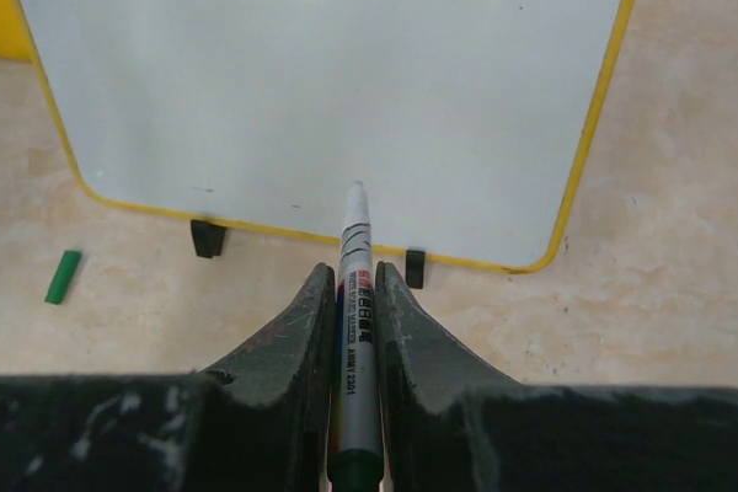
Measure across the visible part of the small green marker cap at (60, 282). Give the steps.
Real span: about 4.2 cm
Opposite edges: (52, 303), (74, 251)
Apparent span = sqrt((74 - 52)^2 + (303 - 251)^2) = 56 px
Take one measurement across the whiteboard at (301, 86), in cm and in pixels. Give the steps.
Real span: about 33.9 cm
Opposite edges: (49, 86), (597, 86)
Apparent span = 597 - 49 = 548 px
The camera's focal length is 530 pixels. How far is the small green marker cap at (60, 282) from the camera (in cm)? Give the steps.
Depth = focal length * real span / apparent span = 530 * 4.2 / 56 = 39.8 cm
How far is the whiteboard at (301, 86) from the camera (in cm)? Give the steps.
Depth = focal length * real span / apparent span = 530 * 33.9 / 548 = 32.8 cm
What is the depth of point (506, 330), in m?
0.375
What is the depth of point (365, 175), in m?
0.339
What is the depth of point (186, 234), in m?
0.415
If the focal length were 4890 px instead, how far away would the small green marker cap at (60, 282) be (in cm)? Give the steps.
Depth = focal length * real span / apparent span = 4890 * 4.2 / 56 = 366.8 cm
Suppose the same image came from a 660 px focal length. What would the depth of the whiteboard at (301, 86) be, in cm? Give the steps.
Depth = focal length * real span / apparent span = 660 * 33.9 / 548 = 40.8 cm
